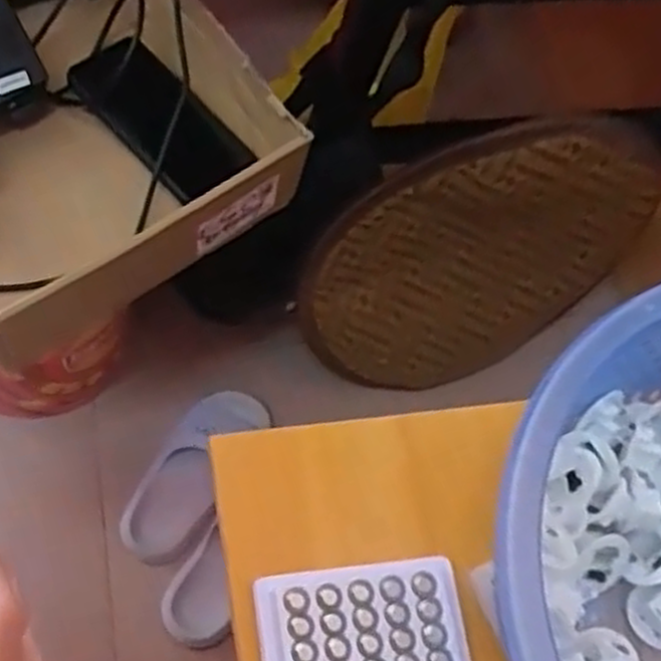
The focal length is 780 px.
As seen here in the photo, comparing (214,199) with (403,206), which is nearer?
(214,199)

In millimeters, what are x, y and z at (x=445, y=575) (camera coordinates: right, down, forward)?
(54, 120, 388)

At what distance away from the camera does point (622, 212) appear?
88.9 centimetres

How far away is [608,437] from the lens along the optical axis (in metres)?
0.425

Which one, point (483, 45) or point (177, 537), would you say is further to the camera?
point (483, 45)

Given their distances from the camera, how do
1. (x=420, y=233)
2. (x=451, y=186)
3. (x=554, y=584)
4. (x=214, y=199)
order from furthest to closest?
(x=420, y=233), (x=451, y=186), (x=214, y=199), (x=554, y=584)

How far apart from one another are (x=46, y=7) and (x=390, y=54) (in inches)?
11.60

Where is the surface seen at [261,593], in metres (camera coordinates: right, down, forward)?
(-0.033, 0.125, 0.364)

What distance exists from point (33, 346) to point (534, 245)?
56.5 centimetres

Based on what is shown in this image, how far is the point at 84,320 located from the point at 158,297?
0.267m

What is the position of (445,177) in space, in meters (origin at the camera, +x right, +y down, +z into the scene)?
(0.095, -0.132, 0.732)

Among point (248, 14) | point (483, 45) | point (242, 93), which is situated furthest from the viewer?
point (248, 14)

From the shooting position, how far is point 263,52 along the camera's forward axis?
141.2 centimetres

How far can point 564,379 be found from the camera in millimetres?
345

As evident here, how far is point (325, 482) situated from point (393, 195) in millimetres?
380

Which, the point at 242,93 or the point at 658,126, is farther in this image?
the point at 658,126

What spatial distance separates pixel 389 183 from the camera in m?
0.731

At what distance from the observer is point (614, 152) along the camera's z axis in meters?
0.788

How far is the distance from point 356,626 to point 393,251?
50.8 cm

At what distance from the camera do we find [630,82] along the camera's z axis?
1.050 m

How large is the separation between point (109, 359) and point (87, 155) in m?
0.256

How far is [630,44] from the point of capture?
101.1cm

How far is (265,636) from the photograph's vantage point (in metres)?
0.356
